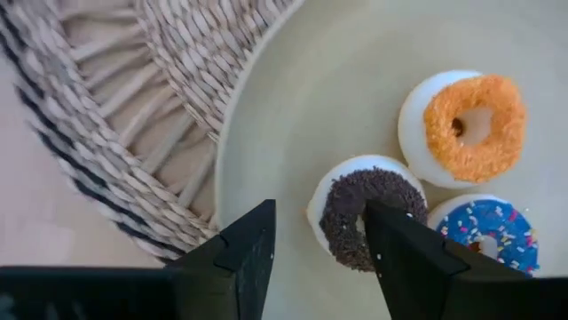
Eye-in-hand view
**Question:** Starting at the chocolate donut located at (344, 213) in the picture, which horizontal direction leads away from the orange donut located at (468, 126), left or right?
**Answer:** left

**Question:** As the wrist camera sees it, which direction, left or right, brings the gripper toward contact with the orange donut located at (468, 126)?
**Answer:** right

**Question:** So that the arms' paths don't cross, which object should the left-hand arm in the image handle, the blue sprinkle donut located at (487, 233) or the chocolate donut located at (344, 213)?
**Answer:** the chocolate donut

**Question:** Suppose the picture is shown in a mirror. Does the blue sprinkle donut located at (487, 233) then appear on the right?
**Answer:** no

